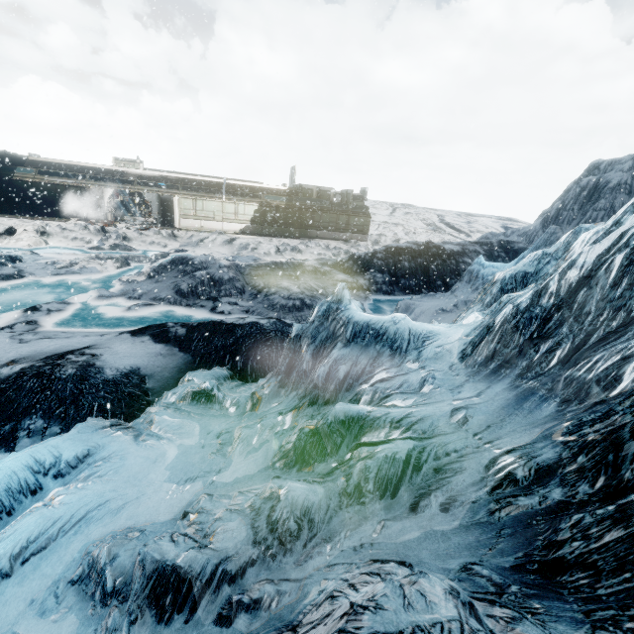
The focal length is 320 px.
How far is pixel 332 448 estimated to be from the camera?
3.09 m

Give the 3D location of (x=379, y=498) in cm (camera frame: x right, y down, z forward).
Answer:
(49, 141, 246)

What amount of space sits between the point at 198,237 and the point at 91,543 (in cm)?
2583

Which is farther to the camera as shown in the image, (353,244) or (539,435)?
(353,244)

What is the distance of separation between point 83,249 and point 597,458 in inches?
1062

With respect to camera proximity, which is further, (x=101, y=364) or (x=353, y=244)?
(x=353, y=244)

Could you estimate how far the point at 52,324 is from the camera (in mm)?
10648

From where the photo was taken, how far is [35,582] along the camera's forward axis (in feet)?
11.0

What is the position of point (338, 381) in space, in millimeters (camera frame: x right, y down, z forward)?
(263, 801, 3914)

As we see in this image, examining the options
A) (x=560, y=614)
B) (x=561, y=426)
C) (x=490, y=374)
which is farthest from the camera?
(x=490, y=374)

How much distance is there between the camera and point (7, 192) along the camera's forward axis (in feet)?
81.5

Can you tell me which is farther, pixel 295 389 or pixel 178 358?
pixel 178 358

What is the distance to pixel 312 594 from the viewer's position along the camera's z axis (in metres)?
2.14

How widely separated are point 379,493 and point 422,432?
24.8 inches

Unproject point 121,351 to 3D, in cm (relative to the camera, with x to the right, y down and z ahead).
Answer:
(-508, 89, 823)

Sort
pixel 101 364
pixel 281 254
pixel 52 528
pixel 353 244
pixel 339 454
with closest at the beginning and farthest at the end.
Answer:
pixel 339 454 < pixel 52 528 < pixel 101 364 < pixel 281 254 < pixel 353 244

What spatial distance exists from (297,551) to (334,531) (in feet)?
1.09

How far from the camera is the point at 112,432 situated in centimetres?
525

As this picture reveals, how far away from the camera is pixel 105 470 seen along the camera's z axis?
4535 millimetres

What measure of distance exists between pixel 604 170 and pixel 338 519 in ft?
133

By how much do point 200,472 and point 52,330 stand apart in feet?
30.3

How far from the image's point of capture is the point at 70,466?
4.59 metres

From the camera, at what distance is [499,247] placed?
24500mm
